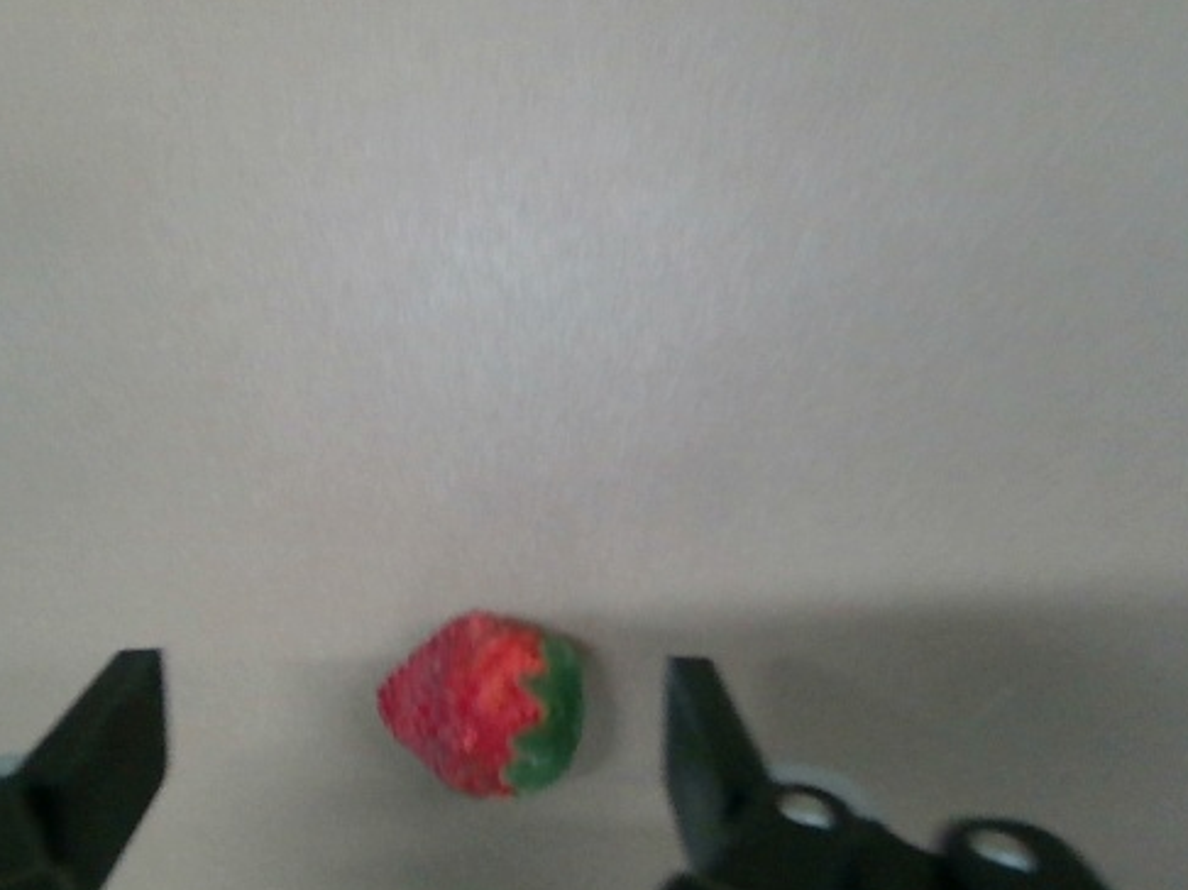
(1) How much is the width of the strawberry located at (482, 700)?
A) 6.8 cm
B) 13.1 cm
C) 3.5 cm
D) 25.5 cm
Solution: C)
